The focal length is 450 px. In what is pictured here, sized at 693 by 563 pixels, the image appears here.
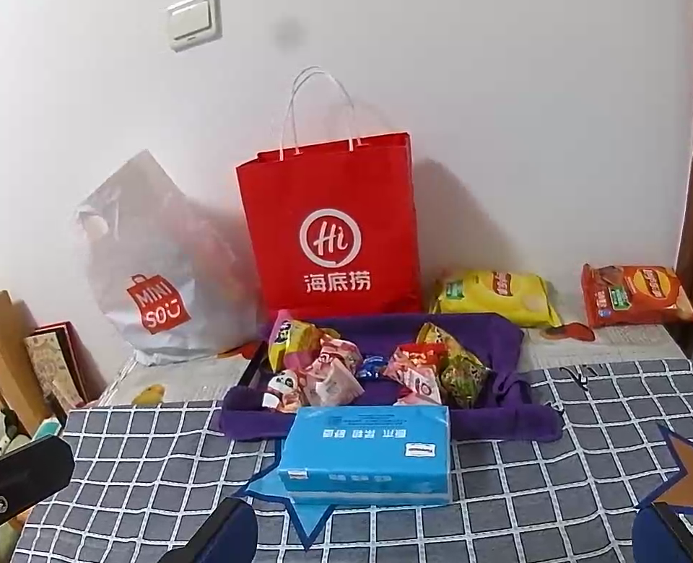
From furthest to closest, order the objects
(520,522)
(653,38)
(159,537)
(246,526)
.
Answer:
(653,38), (159,537), (520,522), (246,526)

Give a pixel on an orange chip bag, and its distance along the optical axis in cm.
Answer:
(637, 295), 57.2 cm

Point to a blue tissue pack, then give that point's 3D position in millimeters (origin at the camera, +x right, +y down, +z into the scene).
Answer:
(369,456), at (17, 150, 363)

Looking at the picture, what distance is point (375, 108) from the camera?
62.5 cm

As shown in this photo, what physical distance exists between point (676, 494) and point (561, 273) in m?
0.440

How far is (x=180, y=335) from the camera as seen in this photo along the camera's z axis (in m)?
0.646

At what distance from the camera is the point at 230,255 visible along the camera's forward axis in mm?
668

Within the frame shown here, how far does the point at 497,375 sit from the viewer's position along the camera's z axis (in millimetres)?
475

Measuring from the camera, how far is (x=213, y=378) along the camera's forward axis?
0.616 m

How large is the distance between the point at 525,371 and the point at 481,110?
0.380 m

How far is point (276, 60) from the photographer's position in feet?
2.011

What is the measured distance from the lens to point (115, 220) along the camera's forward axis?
532mm

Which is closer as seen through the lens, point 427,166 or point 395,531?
point 395,531

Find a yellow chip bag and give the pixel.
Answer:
[497, 295]

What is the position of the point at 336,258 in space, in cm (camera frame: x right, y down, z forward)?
(-1.5, -3.2, 60.7)

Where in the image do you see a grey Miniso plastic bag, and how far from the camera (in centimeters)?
(149, 274), 59.5 centimeters

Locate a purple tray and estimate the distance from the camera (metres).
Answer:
(503,346), 0.525 metres

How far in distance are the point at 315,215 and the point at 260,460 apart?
0.310 metres

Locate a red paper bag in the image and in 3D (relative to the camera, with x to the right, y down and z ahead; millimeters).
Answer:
[331,229], at (-21, -68, 589)

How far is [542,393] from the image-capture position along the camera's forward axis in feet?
1.526

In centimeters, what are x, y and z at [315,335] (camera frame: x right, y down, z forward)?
(-3.9, 6.8, 56.7)

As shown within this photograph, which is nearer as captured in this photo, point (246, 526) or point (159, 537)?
point (246, 526)

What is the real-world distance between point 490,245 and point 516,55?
0.308 meters
